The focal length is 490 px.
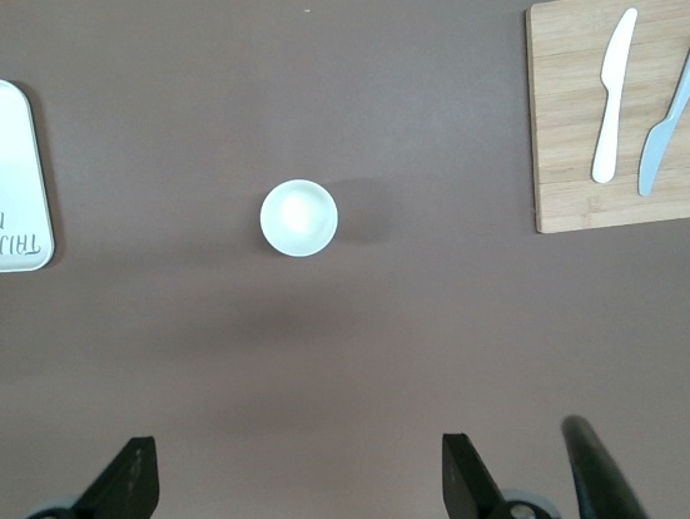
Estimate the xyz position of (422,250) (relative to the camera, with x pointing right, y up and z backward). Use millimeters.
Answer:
(89, 11, -563)

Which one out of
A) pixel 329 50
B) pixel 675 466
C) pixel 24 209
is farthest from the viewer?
pixel 675 466

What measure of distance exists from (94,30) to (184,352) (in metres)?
0.384

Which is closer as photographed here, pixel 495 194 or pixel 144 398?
pixel 495 194

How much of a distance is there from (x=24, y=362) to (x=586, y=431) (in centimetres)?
67.3

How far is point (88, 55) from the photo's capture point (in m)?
0.533

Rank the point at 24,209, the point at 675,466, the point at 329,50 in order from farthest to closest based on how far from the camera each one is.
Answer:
the point at 675,466, the point at 24,209, the point at 329,50

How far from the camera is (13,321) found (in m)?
0.594

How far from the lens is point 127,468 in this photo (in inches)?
4.93

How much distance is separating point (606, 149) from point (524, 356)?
24.9 centimetres

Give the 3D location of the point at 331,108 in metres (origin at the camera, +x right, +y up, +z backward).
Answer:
(-0.016, 0.167, -0.538)

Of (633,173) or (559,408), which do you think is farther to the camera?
(559,408)

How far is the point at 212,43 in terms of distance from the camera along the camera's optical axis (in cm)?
52.8

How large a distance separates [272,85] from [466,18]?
0.219 m

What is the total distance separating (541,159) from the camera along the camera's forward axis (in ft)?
1.733

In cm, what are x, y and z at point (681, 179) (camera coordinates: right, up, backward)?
(36.3, 8.6, -53.0)

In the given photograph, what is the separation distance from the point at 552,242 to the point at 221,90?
1.350ft

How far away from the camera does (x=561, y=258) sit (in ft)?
1.837

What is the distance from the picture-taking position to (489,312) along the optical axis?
0.574 metres

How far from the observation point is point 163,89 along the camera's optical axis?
0.538 meters

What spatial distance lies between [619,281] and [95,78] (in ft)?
2.100

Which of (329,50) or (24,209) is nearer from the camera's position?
(329,50)

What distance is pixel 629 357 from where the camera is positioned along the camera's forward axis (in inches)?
22.79
